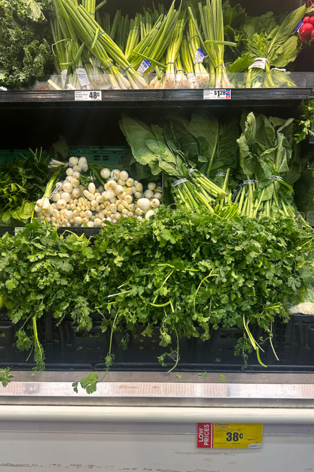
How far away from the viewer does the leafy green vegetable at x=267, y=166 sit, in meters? roughly 1.227 m
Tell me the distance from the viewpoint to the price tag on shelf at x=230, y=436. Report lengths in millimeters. roughly 923 mm
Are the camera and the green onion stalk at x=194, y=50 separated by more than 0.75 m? yes
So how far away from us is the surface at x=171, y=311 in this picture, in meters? roughly 0.956 m
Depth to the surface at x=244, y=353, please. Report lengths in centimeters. roughly 102.2 cm
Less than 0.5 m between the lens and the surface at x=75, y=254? no
